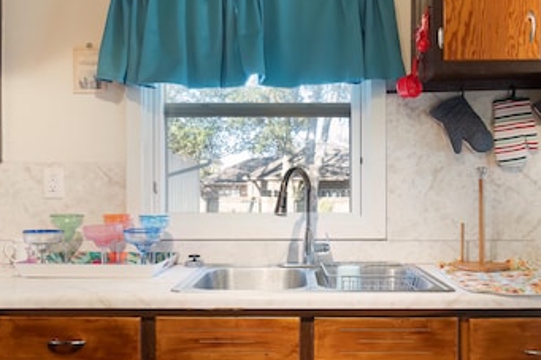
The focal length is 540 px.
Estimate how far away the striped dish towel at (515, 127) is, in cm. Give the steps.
Opposite edges: (510, 96), (516, 167)
Actual size ≈ 28.4 cm
Size in the image = √((516 − 510)² + (167 − 96)²) = 71 px
Distance from the camera = focal length × actual size ÷ size in the image = 540 × 28.4 ÷ 71 = 216.0 cm
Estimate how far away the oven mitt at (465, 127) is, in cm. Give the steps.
Opposite edges: (445, 98), (481, 153)
Actual size ≈ 26.1 cm
Size in the image = √((481 − 445)² + (153 − 98)²) = 66 px
Distance from the camera = focal length × actual size ÷ size in the image = 540 × 26.1 ÷ 66 = 213.5 cm
